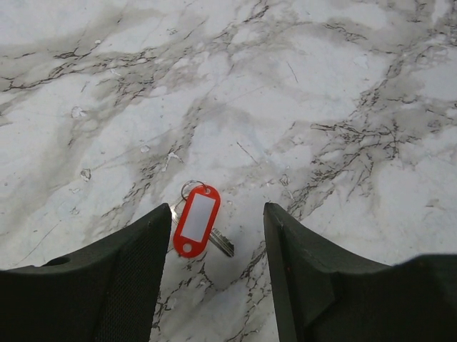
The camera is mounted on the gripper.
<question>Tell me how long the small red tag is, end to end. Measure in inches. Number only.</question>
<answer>2</answer>
